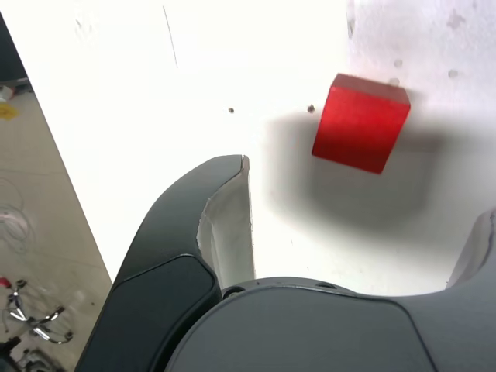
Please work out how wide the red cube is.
Around 4 centimetres.
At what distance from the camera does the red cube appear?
Around 16 centimetres.
